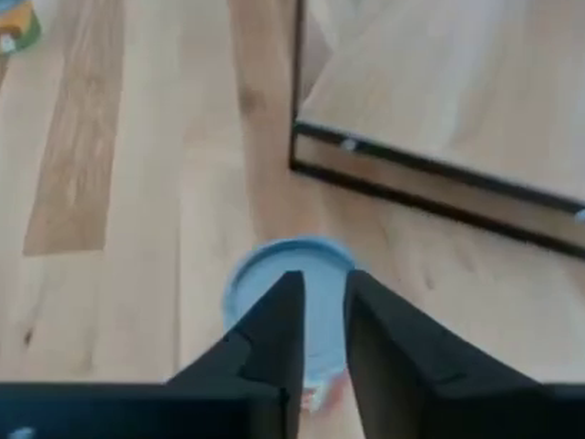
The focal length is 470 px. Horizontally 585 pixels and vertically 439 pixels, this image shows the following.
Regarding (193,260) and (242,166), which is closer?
(193,260)

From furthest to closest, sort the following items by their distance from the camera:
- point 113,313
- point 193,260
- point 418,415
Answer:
point 193,260
point 113,313
point 418,415

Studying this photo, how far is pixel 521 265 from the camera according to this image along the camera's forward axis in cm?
26.5

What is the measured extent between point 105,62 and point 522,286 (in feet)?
1.120

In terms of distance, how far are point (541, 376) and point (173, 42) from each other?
13.90 inches

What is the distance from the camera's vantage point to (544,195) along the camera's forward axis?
0.787ft

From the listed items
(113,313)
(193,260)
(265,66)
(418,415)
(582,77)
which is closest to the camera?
(418,415)

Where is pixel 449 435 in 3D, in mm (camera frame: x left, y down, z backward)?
(-19, 26, -56)

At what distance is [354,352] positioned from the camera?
0.319ft

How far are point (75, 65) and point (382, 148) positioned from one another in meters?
0.262

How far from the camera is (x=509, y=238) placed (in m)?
0.277

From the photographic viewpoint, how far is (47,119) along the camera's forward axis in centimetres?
32.6

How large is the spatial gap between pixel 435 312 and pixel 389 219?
63 millimetres

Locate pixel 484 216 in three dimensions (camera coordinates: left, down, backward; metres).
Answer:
(-0.117, -0.002, -0.284)

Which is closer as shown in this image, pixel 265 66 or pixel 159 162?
pixel 159 162

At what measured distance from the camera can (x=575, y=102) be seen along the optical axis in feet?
0.917

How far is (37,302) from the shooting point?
0.801ft

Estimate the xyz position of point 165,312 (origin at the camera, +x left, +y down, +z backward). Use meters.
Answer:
(0.067, 0.049, -0.243)

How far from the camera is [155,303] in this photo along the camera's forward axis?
0.246 m

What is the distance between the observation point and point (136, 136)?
31.8 centimetres

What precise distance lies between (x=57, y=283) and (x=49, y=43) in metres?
0.235

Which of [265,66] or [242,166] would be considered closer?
[242,166]

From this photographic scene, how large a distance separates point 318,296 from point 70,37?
1.094ft
